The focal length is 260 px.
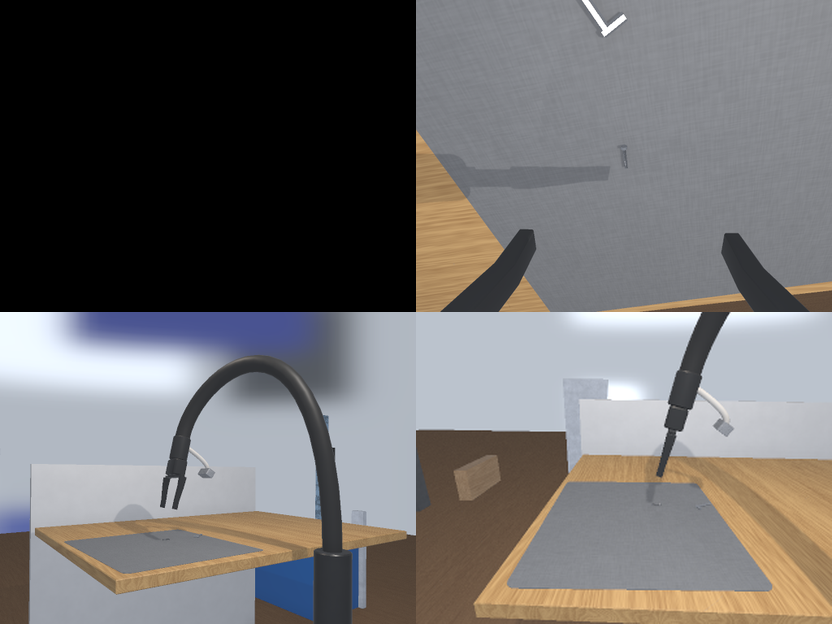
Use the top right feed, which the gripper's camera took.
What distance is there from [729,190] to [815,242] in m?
0.148

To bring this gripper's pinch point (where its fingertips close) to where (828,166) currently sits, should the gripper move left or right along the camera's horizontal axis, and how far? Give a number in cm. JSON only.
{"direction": "right", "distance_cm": 18.9}

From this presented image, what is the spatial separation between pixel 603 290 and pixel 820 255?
27.7cm

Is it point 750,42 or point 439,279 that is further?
point 439,279

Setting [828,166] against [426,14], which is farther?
[828,166]

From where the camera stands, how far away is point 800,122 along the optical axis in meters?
0.218

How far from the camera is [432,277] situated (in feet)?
1.077

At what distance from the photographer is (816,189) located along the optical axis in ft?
0.853

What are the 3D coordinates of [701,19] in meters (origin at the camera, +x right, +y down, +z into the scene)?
(0.051, -0.091, 0.173)

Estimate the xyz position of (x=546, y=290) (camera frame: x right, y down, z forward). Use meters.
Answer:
(-0.103, 0.180, 0.349)

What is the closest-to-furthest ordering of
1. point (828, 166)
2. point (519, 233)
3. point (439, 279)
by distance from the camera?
point (519, 233)
point (828, 166)
point (439, 279)

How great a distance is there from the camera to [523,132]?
21.7 centimetres

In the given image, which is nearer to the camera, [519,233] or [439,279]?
[519,233]

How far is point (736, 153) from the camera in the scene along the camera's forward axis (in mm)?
234

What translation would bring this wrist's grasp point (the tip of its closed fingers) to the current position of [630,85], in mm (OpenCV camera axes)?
(3, -102, 49)

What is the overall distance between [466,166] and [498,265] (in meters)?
0.147

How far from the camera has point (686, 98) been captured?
204 mm

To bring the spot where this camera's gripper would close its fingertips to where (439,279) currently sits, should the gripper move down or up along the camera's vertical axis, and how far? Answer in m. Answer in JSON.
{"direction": "down", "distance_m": 0.107}

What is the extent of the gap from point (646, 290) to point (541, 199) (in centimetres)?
20.4

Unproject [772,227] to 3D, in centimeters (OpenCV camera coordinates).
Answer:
(16.5, 7.9, 29.0)

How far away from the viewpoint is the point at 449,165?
234 millimetres

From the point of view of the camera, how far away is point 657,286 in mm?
351

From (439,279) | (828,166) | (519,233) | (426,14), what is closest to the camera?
(519,233)

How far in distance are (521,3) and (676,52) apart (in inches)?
4.19

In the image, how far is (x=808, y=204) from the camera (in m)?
0.271

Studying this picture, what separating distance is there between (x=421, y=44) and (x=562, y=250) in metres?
0.236

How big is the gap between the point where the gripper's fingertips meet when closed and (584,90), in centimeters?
11.5
